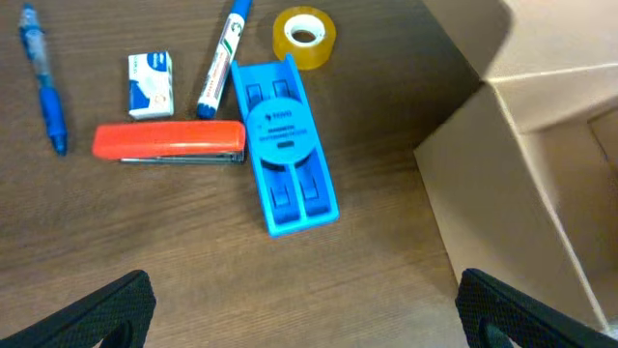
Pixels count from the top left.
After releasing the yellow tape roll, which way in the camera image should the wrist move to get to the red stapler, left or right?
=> left
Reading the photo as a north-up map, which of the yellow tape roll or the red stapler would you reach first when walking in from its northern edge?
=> the yellow tape roll
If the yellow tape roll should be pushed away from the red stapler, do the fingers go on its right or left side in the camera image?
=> left
